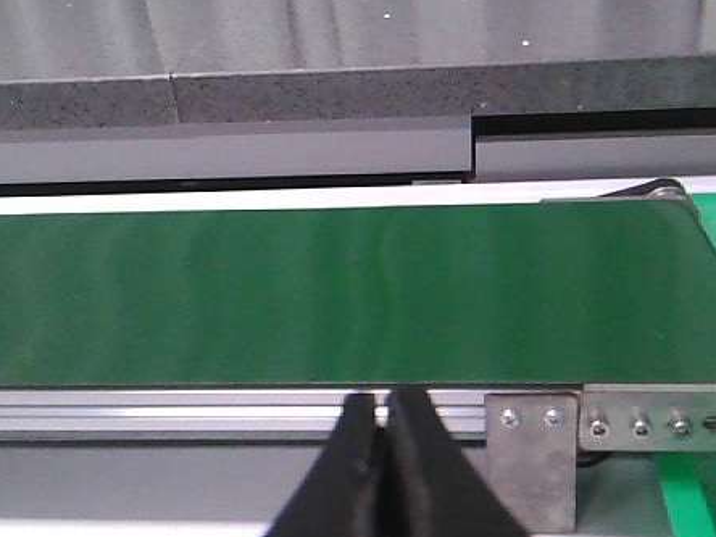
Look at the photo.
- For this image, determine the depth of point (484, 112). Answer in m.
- Around 0.566 m
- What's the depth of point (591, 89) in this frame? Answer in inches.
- Around 21.6 in
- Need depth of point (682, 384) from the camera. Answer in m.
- Around 0.283 m
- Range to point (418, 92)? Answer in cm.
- Around 56.3 cm
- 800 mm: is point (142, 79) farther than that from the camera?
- No
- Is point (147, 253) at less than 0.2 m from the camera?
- No
